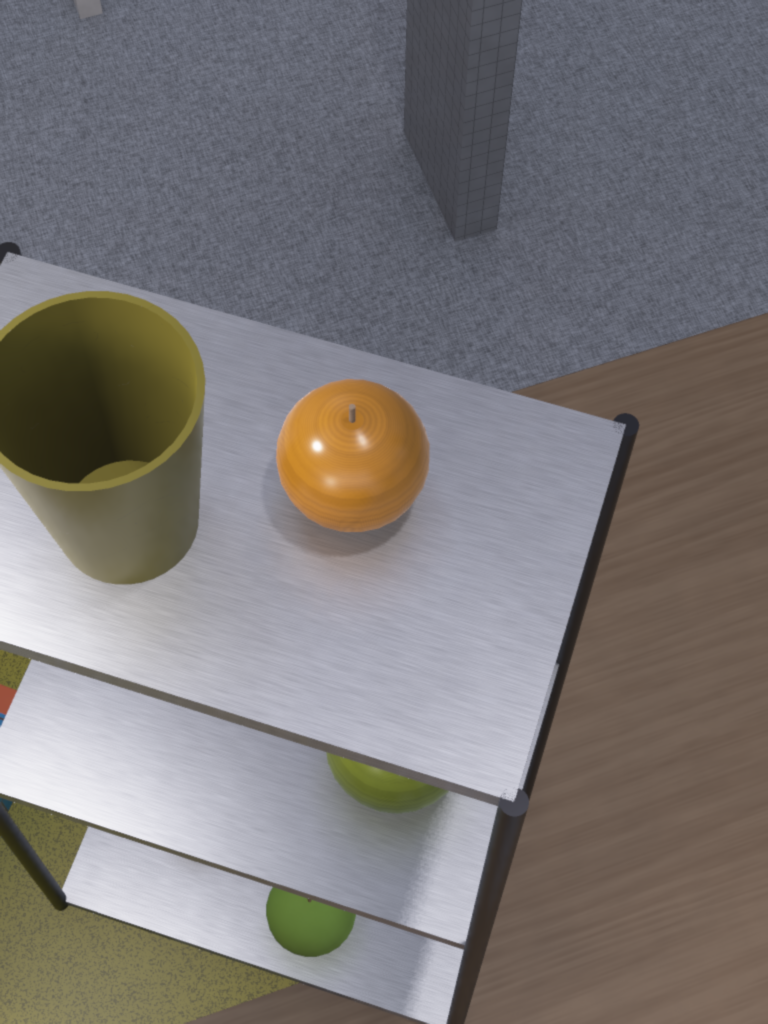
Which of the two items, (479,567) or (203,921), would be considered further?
(203,921)

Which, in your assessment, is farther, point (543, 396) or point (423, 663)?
point (543, 396)

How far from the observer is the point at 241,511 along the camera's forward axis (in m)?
0.670

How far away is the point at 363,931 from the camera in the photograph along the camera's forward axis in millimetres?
1116

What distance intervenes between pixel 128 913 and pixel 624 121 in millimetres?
1869

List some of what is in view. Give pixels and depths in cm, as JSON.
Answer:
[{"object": "cup", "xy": [105, 423], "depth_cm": 65.3}]

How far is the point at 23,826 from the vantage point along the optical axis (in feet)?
3.805

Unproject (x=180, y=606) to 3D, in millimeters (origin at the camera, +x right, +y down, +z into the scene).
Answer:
(-82, 38, 650)

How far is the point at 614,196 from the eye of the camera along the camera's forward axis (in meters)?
2.574

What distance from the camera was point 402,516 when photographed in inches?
26.34

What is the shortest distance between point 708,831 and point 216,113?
180.2cm

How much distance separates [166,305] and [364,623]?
177 mm

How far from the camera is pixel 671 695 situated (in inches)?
47.57

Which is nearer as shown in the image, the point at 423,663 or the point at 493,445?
the point at 423,663

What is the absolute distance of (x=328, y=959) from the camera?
3.631 ft

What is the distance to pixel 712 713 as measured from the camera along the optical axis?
3.944 feet

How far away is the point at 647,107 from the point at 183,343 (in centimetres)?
221.8

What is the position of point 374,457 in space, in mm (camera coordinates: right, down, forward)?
(-4, -21, 621)
